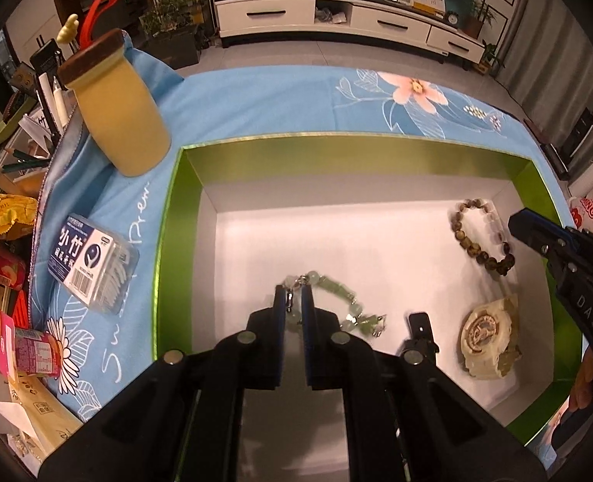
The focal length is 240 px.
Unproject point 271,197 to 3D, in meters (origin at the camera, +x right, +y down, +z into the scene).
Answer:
(-0.017, -0.029, 0.156)

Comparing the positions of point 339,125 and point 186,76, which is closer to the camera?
point 339,125

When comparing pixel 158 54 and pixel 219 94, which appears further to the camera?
pixel 158 54

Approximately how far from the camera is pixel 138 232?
164 mm

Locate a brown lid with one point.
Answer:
(93,56)

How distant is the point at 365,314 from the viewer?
14.5 centimetres

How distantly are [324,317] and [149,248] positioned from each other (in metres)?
0.143

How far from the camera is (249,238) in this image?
163 mm

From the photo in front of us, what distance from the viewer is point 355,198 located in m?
0.166

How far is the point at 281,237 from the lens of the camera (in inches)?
6.47

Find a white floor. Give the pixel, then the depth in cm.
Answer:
(257,247), 16.1 cm

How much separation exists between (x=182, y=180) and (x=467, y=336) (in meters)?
0.207

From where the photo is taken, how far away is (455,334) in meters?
0.138

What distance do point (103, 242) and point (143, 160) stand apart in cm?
9.3

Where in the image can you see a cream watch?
(489, 334)

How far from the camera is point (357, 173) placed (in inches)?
5.50

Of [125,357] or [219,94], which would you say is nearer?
[125,357]

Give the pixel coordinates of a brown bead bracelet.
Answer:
(481, 242)

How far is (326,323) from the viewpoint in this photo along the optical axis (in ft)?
0.299

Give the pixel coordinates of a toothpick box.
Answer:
[88, 257]

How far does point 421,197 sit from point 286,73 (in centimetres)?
22.6

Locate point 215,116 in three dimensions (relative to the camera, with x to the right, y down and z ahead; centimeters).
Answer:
(-8.6, -13.1, 21.4)

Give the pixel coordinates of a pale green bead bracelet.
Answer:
[339,294]
